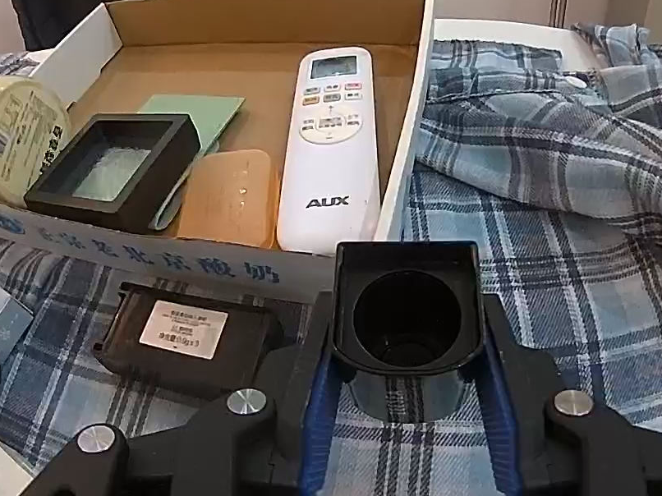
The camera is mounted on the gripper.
1. Judging by depth from the camera, is the black container @ (406, 327) farther or closer than the plaid cloth @ (643, 253)?
closer
2. Would the white label @ (191, 331) need to be nudged right or left to be horizontally centred in the image?
right
3. In the photo, does the plaid cloth @ (643, 253) lie right or left of the black container @ (406, 327)?
right
4. is the white label @ (191, 331) down or up from the plaid cloth @ (643, 253) in the photo? one word answer
down
5. Is the black container @ (406, 327) more than 16mm wide from edge to edge?
yes
